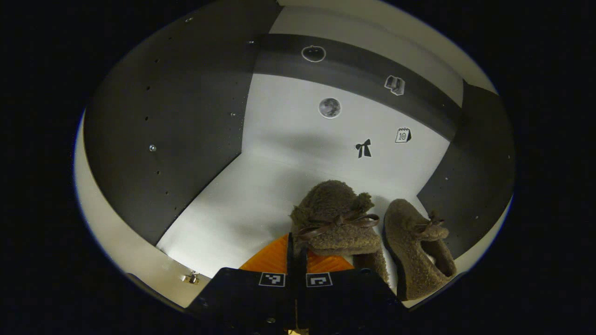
(1) What's the depth to the spot at (x=197, y=96)? A rough figure will do.
Solution: 12 cm
(2) How far into the scene is the spot at (x=274, y=192), counting from the camera? A rough figure will do.
Solution: 24 cm
(3) How far into the scene is the spot at (x=242, y=210), counting from the camera? A rough figure will do.
Solution: 19 cm
